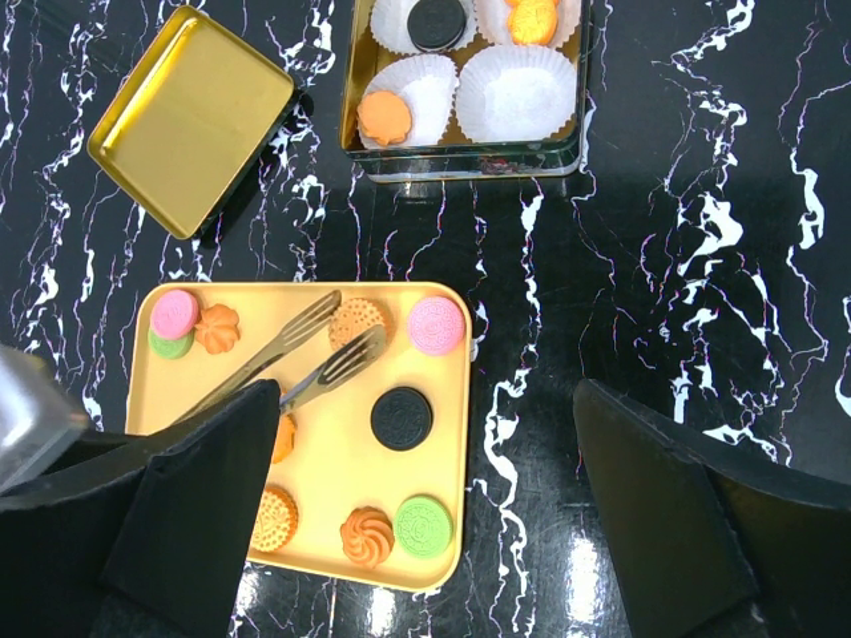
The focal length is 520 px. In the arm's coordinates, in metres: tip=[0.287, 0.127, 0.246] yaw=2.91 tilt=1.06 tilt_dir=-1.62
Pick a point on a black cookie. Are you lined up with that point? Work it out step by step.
Black cookie: at (400, 418)
Spot straight below the gripper: (531, 403)
Offset right in the image ≈ -0.093 m
Offset up in the image ≈ -0.010 m
Image right, in the arm's axes = (cos(yaw), sin(yaw)) = (cos(2.91), sin(2.91)) = (-0.973, 0.230)
Image up, in the arm's axes = (-sin(yaw), cos(yaw)) = (-0.230, -0.973)
Move = offset right * image right + offset up * image up = -0.093 * (-0.973, 0.230) + (-0.010) * (-0.230, -0.973) = (0.093, -0.012) m
New position = tip + move = (0.287, 0.127) + (0.093, -0.012) = (0.380, 0.115) m
Length of the move = sqrt(0.093^2 + (-0.012)^2) = 0.094 m
Lined up (within 0.02 m)? 0.094 >= 0.02, so no
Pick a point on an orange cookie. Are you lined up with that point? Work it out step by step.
Orange cookie: at (386, 118)
Spot straight below the gripper: (531, 403)
Offset right in the image ≈ -0.098 m
Offset up in the image ≈ 0.217 m
Image right, in the arm's axes = (cos(yaw), sin(yaw)) = (cos(2.91), sin(2.91)) = (-0.973, 0.230)
Image up, in the arm's axes = (-sin(yaw), cos(yaw)) = (-0.230, -0.973)
Move = offset right * image right + offset up * image up = -0.098 * (-0.973, 0.230) + 0.217 * (-0.230, -0.973) = (0.045, -0.234) m
New position = tip + move = (0.287, 0.127) + (0.045, -0.234) = (0.332, -0.107) m
Length of the move = sqrt(0.045^2 + (-0.234)^2) = 0.238 m
Lined up (within 0.02 m)? 0.238 >= 0.02, so no
